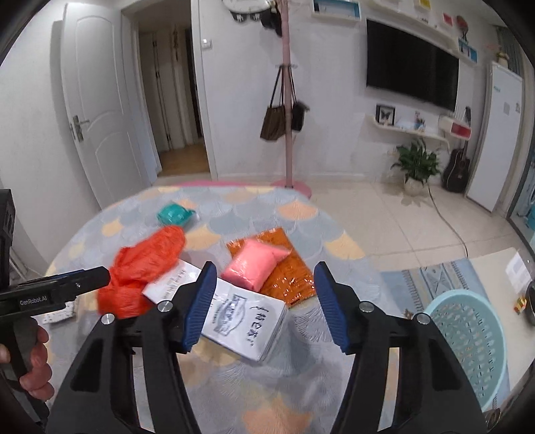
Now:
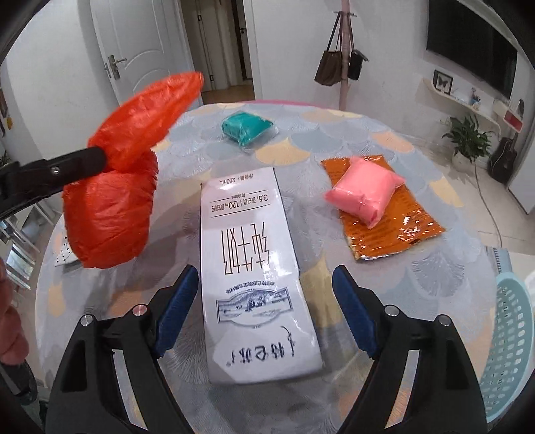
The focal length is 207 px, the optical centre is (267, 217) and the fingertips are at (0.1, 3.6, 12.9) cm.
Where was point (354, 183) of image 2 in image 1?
[239, 264]
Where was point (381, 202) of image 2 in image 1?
[258, 278]
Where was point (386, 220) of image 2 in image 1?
[270, 288]
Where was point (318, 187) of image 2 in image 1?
[221, 265]
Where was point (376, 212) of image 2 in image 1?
[253, 287]
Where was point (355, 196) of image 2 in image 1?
[236, 276]
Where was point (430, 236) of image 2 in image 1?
[312, 295]
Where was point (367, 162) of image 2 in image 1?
[255, 243]
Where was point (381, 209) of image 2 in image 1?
[259, 283]
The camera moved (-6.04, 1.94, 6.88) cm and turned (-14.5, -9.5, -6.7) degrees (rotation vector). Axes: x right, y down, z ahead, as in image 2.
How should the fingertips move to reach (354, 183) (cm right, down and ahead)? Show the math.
Same point in image 1: (239, 264)
Lens distortion: too large to triangulate
Depth by eye: about 13.9 cm
Right of the camera: about 6.3 cm
Down from the camera: about -2.5 cm
Offset = (right, down, depth) - fingertips = (6.3, -2.5, 13.9) - (0.1, 3.6, 12.9) = (6.2, -6.1, 1.0) cm
Is that point where the fingertips would close? no
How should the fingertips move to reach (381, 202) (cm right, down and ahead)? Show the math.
Same point in image 1: (258, 278)
Lens distortion: too large to triangulate
Depth by eye: about 12.7 cm
Right of the camera: about 7.9 cm
Down from the camera: about -1.0 cm
Offset = (right, down, depth) - fingertips = (7.9, -1.0, 12.7) - (0.1, 3.6, 12.9) = (7.8, -4.6, -0.2) cm
Is that point where the fingertips would close? no
